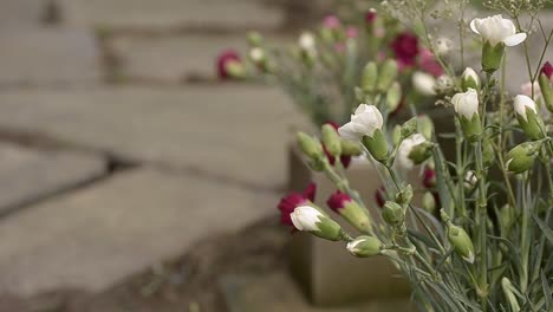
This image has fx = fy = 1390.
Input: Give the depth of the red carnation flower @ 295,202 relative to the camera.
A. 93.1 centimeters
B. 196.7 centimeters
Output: A
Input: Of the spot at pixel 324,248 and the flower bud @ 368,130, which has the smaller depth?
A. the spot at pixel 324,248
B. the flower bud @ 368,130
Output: B
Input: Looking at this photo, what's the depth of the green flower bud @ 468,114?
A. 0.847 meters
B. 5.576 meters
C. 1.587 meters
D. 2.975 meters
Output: A
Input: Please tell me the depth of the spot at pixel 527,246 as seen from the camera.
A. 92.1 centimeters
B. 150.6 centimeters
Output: A
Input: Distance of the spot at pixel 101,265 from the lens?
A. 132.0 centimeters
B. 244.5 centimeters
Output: A
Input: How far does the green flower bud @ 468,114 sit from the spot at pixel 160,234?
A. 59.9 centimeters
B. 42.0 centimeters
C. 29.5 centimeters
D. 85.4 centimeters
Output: A
